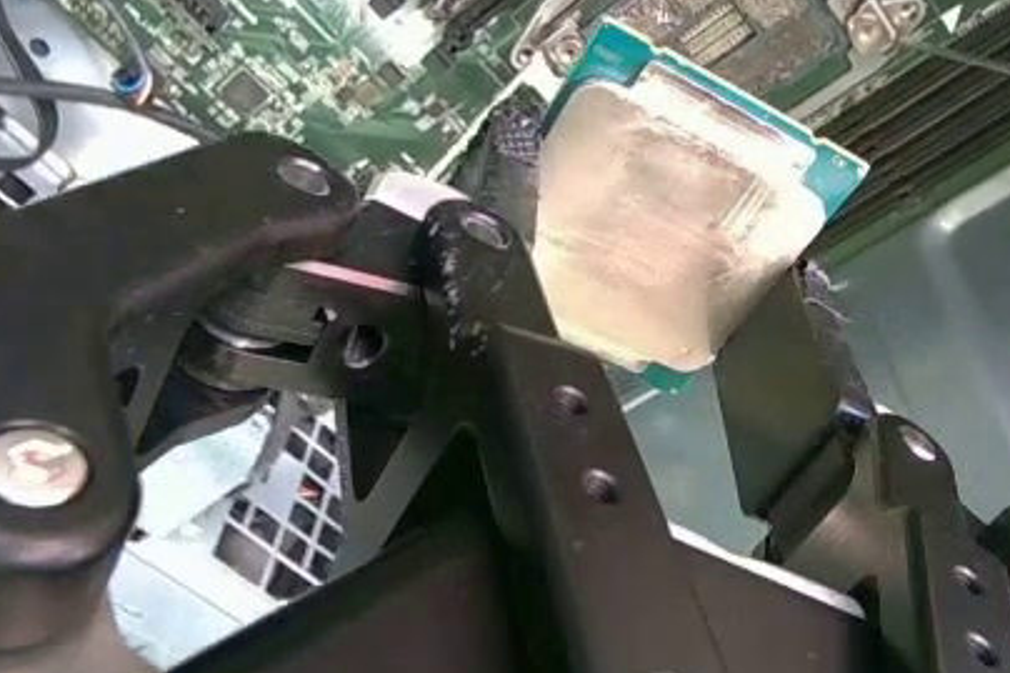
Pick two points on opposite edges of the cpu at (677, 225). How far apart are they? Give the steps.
True size ≈ 4.1 cm
Opposite edges: (540, 148), (773, 280)
Apparent size = sqrt((773 - 540)^2 + (280 - 148)^2) = 268 px
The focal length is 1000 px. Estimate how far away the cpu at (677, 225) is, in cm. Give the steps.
Distance from the camera = focal length * true size / apparent size = 1000 * 4.1 / 268 = 15.3 cm
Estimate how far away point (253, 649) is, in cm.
6.1
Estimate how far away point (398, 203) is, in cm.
12.0
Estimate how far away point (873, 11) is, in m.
0.275
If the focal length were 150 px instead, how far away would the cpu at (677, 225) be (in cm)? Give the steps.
Distance from the camera = focal length * true size / apparent size = 150 * 4.1 / 268 = 2.3 cm
